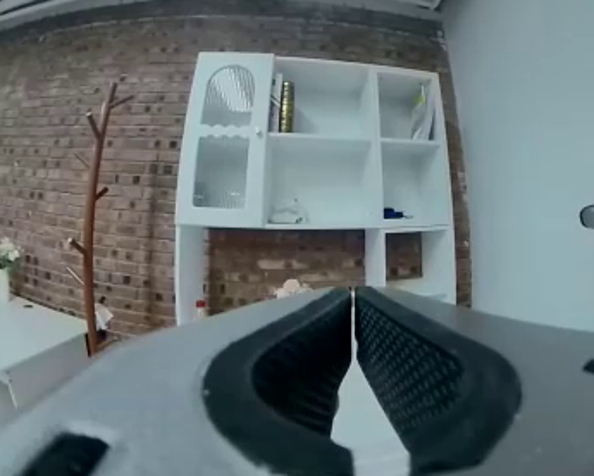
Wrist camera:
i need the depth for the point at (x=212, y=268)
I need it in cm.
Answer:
Around 121.0 centimeters.
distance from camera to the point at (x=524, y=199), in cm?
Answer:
It's 82.0 centimeters away.
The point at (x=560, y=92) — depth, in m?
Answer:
The point at (x=560, y=92) sits about 0.534 meters away.
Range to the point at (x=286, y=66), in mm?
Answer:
The depth is 877 millimeters.
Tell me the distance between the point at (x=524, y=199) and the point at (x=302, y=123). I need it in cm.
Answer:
The distance is about 103.3 centimeters.
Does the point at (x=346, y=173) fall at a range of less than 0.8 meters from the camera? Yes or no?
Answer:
No.
